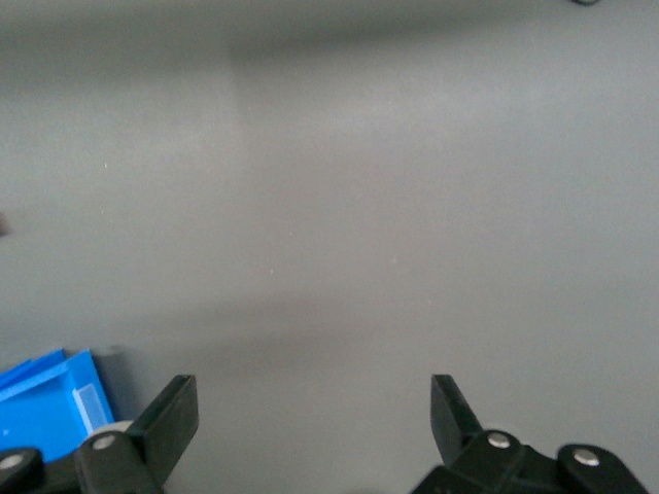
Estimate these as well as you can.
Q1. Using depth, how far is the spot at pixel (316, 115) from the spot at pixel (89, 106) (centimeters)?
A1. I'd say 33.2 cm.

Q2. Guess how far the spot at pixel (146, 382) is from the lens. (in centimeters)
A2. It's 65.2 cm away.

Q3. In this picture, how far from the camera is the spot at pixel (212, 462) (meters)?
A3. I'd estimate 0.680 m.

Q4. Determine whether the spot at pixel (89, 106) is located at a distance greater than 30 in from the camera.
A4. no

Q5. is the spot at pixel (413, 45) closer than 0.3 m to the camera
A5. no

